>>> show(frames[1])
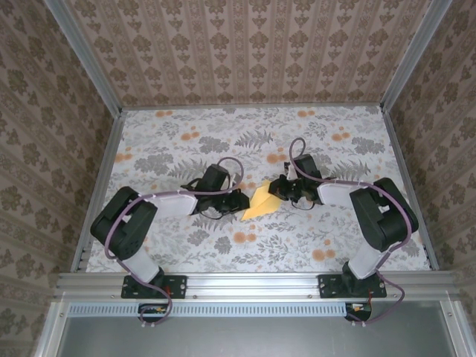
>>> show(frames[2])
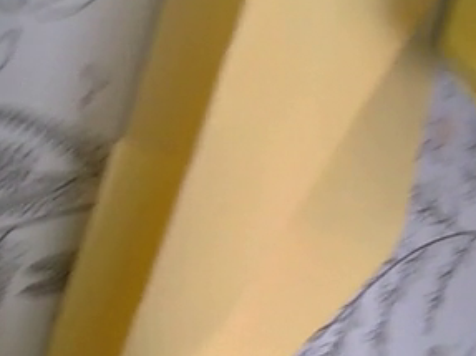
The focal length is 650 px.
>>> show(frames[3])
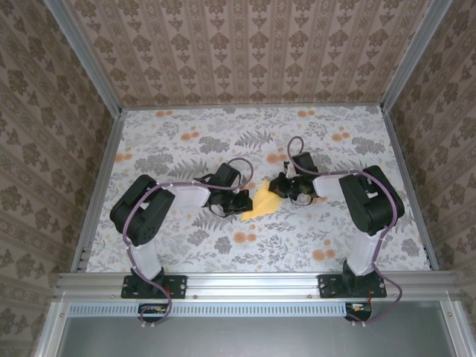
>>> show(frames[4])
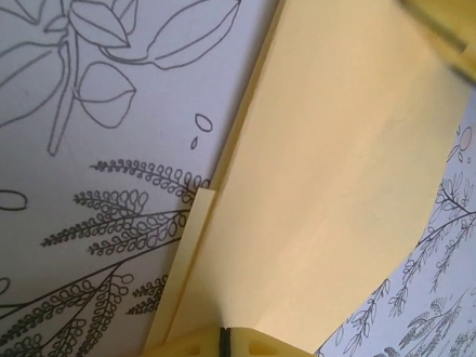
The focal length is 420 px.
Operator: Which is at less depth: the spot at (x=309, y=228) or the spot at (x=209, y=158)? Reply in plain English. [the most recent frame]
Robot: The spot at (x=209, y=158) is nearer the lens.
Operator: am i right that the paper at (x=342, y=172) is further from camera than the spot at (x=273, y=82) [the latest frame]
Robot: yes
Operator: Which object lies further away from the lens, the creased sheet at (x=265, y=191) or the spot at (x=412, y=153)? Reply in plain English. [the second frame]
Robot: The spot at (x=412, y=153) is further.
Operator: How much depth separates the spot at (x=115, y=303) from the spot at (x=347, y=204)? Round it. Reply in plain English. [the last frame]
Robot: That's about 4cm.
